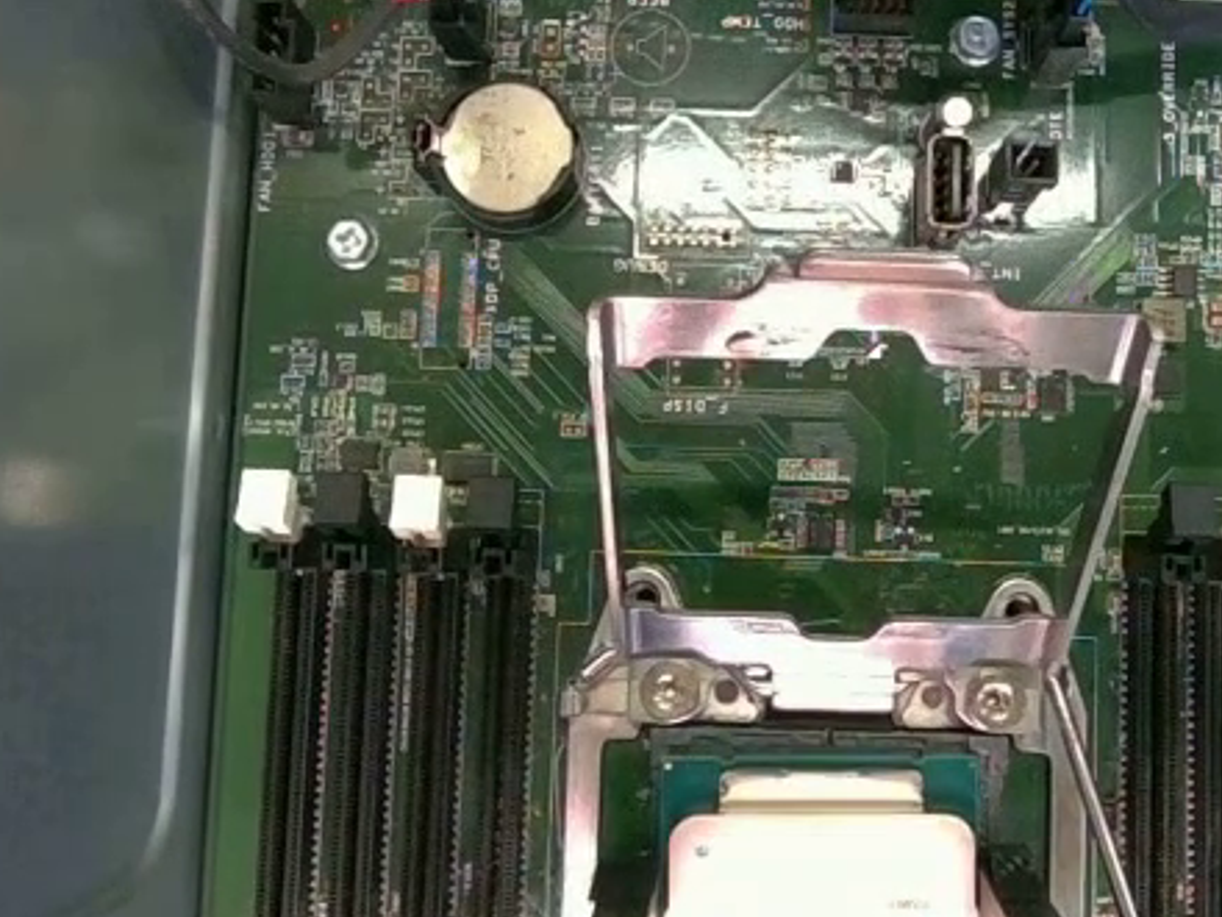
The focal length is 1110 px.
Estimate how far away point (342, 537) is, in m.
0.15
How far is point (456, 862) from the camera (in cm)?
15.7
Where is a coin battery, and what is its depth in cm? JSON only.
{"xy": [501, 145], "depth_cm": 16.3}
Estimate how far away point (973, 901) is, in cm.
14.6
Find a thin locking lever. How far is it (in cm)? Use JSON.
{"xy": [1106, 837], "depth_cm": 15.8}
